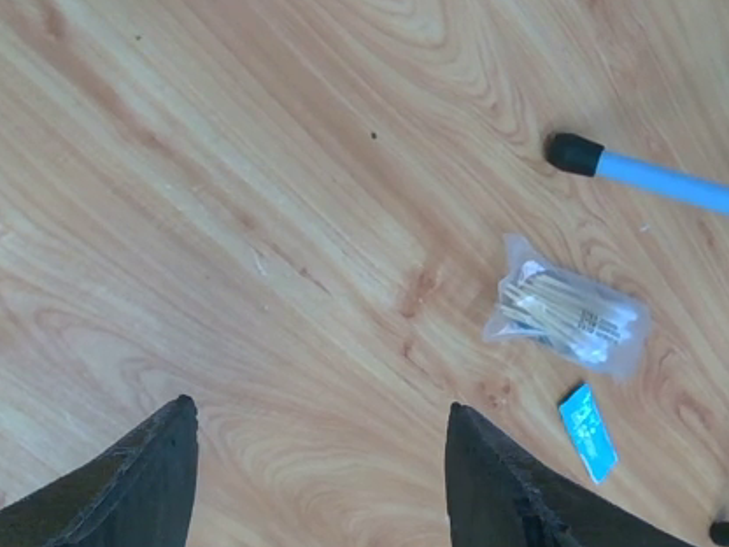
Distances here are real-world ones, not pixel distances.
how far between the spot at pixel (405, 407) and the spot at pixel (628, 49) approximately 228 mm
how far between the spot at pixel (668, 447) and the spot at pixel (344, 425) approximately 267 mm
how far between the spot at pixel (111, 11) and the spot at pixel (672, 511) approximately 495 mm
